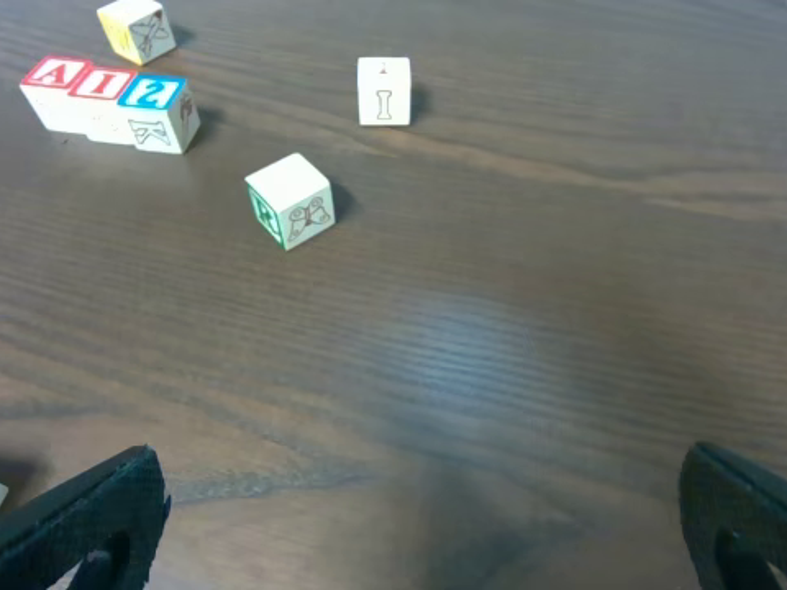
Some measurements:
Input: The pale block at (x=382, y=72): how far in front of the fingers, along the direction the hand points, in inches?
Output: around 10.1 in
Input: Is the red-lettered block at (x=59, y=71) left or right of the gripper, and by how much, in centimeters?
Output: 20.0 cm to the left
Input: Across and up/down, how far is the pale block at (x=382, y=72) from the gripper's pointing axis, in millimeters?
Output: 19 mm to the left and 60 mm up
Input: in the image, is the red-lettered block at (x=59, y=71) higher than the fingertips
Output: yes
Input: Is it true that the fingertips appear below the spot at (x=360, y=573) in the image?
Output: no
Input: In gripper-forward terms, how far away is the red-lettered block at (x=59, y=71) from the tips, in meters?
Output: around 0.247 m
